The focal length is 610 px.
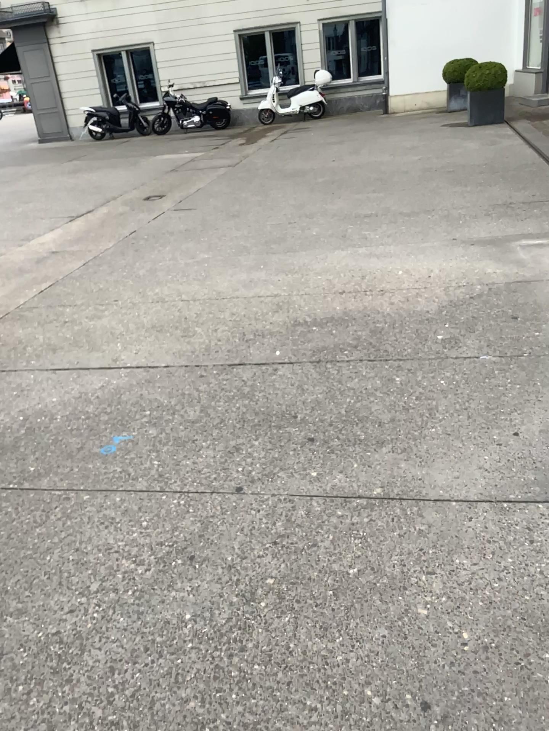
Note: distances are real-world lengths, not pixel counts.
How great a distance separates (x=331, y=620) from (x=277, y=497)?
0.63 meters

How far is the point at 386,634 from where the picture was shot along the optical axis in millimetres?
1749

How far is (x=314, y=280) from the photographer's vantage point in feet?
15.5

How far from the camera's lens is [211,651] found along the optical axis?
177 cm

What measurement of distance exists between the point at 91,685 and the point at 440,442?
1571 millimetres

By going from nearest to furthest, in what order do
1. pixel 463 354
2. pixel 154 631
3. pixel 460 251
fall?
pixel 154 631, pixel 463 354, pixel 460 251

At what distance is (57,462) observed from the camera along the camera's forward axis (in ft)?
9.25

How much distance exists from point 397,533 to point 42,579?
1.24 m

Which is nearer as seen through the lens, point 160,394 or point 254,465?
point 254,465

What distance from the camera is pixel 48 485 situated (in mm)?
2662

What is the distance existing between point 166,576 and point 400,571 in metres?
0.78

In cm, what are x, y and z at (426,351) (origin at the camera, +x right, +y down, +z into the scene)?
(83, -3, 333)

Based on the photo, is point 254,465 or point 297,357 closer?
point 254,465

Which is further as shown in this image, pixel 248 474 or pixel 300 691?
pixel 248 474

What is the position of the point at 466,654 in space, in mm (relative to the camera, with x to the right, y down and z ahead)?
(522, 804, 1661)

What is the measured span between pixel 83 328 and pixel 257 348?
4.79ft

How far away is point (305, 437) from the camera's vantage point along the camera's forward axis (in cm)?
272

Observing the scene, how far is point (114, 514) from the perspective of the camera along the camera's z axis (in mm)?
2408

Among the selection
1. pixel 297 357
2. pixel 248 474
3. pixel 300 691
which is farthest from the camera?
pixel 297 357

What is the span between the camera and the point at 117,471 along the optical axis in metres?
2.68

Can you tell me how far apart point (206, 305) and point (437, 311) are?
1.64m

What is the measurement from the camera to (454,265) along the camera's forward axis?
4629 millimetres

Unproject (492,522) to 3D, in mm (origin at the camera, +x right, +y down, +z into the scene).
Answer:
(743, 561, 2084)
